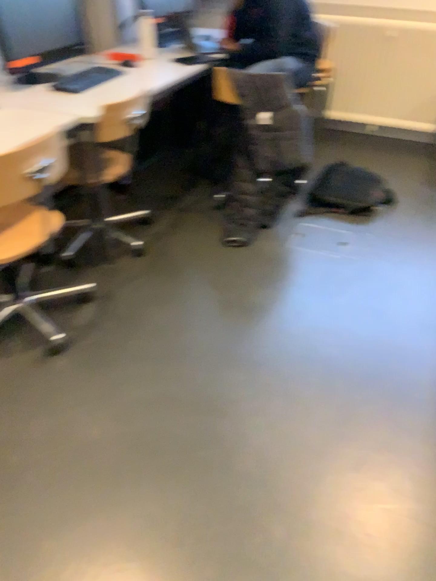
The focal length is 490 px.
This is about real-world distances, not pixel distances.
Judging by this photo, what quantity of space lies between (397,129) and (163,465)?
133 inches

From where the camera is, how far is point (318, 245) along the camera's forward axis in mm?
2629

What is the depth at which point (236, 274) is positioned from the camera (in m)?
2.40

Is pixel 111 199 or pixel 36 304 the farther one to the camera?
pixel 111 199

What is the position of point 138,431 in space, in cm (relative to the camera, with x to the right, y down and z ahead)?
(-26, 49, 163)

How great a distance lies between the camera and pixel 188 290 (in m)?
2.29

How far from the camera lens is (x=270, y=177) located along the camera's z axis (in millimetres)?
2662

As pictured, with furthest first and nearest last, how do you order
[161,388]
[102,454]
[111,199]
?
[111,199] → [161,388] → [102,454]

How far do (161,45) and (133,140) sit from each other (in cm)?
182

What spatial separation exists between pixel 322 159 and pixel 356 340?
82.5 inches

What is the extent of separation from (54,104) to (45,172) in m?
0.76

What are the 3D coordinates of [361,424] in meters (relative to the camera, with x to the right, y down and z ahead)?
(0.49, 0.48, 1.67)

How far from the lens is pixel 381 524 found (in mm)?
1387

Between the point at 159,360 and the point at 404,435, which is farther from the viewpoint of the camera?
the point at 159,360

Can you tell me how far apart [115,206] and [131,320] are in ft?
2.82

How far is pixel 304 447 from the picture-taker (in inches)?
62.6

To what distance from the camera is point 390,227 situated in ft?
9.11

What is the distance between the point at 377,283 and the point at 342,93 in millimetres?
2172

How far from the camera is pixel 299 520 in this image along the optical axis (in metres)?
1.39

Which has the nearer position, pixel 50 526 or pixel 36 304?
pixel 50 526

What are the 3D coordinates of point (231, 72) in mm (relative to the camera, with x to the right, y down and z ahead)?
(77, -1125, 2582)

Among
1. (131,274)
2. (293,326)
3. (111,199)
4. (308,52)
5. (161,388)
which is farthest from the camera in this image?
(308,52)

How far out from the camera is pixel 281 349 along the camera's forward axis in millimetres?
1967
